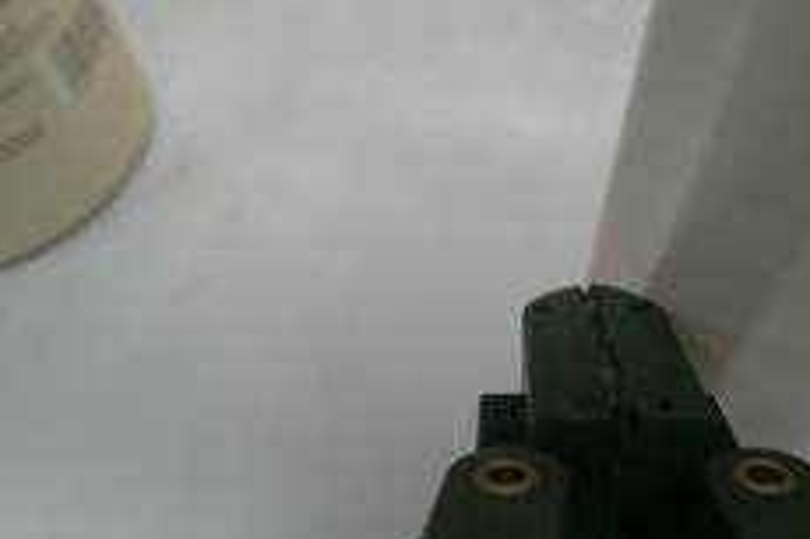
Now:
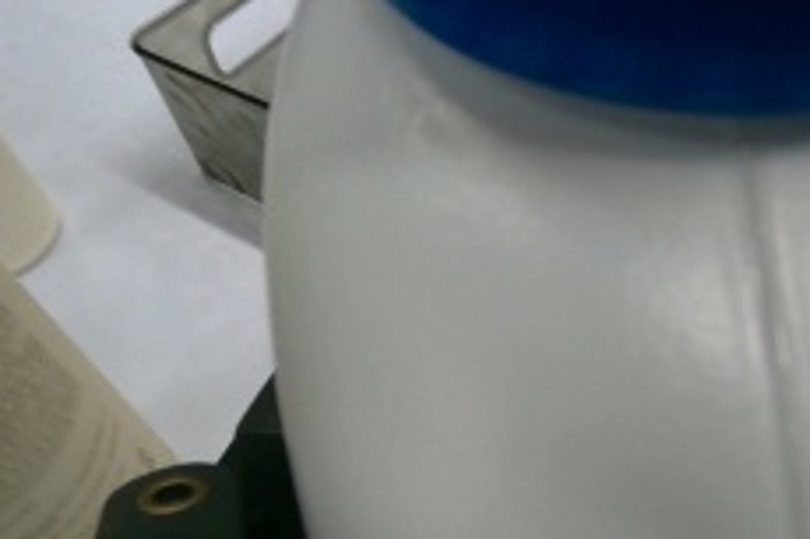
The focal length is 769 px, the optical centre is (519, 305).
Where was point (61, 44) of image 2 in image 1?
out of view
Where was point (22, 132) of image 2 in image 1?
out of view
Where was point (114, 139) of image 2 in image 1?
out of view
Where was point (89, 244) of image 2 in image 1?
out of view
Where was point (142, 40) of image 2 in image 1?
out of view
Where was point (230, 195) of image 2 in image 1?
out of view
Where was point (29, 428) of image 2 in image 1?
out of view
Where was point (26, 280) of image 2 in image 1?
out of view
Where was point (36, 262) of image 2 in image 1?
out of view
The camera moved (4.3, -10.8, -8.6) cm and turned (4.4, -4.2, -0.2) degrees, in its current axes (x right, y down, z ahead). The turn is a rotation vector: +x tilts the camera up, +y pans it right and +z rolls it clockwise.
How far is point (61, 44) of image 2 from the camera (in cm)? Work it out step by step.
Match in image 1: out of view, so can't triangulate
Depth ≈ 44.9 cm
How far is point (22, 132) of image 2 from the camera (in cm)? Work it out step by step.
Match in image 1: out of view, so can't triangulate
Depth ≈ 40.5 cm
